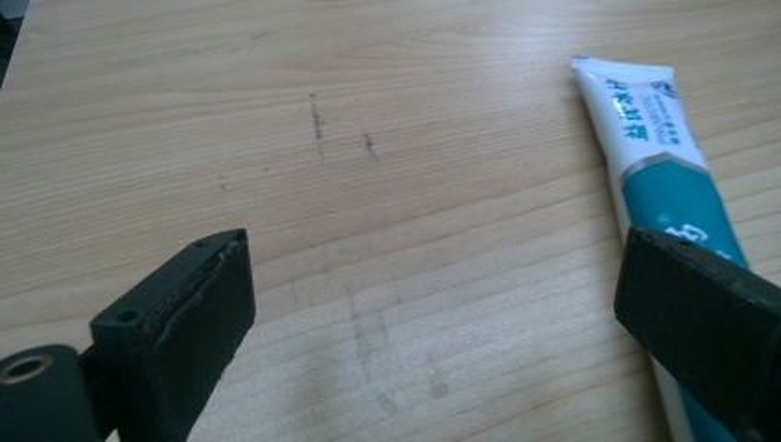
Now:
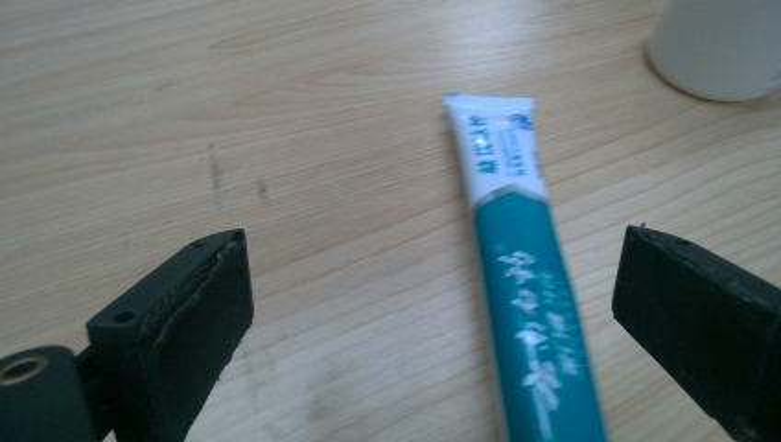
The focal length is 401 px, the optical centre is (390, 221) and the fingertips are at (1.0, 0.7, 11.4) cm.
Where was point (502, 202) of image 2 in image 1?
[657, 171]
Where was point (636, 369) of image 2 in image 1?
out of view
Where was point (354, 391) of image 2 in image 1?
[482, 368]
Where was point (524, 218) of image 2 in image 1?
[686, 189]
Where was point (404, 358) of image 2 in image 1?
[539, 336]
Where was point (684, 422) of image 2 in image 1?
out of view
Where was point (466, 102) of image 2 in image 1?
[598, 66]
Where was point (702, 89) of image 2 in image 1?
out of view
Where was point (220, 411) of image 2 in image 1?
[327, 375]
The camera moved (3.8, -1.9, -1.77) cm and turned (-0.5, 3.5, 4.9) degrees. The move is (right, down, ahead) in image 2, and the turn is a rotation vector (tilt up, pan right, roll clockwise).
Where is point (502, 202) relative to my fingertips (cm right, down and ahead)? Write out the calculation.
In image 1: (657, 171)
Lens distortion: small
Without the rotation = (657, 171) rotated by (0.5, -3.5, -4.9) degrees = (618, 149)
Disparity in x = 618 - 502 = 116 px
Pixels from centre = 618 - 390 = 228 px
Depth = (focal length * move right - pixels from centre * move ahead) / disparity = (401 * 3.8 - 228 * (-1.77)) / 116 = (1523.8 - (-403.56)) / 116 = 1927.36 / 116 = 16.6 cm
Right of the camera = (x - centre x) * depth / focal length = (502 - 390) * 16.6 / 401 = 4.6 cm
Down from the camera = (y - centre y) * depth / focal length = (202 - 221) * 16.6 / 401 = -0.8 cm
From the fingertips = (right, down, depth) - fingertips = (4.6, -0.8, 16.6) - (1.0, 0.7, 11.4) = (3.6, -1.5, 5.2) cm
Between the fingers? no
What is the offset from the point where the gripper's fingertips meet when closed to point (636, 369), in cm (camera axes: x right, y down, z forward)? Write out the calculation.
In image 1: out of view, so can't triangulate
Depth by eye ≈ 14.7 cm
Right of the camera = (x - centre x) * depth / focal length = (636 - 390) * 14.7 / 401 = 9.0 cm
Down from the camera = (y - centre y) * depth / focal length = (369 - 221) * 14.7 / 401 = 5.4 cm
From the fingertips = (right, down, depth) - fingertips = (9.0, 5.4, 14.7) - (1.0, 0.7, 11.4) = (8.0, 4.7, 3.3) cm
Between the fingers? no
